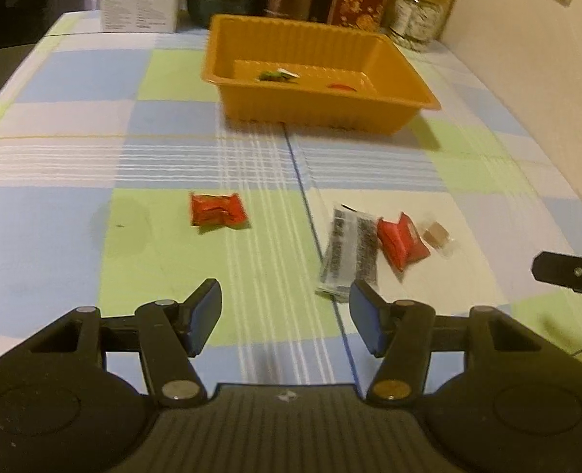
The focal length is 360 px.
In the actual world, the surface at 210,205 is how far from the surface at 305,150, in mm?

142 mm

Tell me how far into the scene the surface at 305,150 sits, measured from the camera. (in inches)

15.1 in

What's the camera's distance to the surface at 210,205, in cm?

28.9 cm

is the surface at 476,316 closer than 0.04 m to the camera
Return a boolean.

False

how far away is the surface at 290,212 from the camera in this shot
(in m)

0.326 m

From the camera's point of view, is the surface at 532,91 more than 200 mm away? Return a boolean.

True

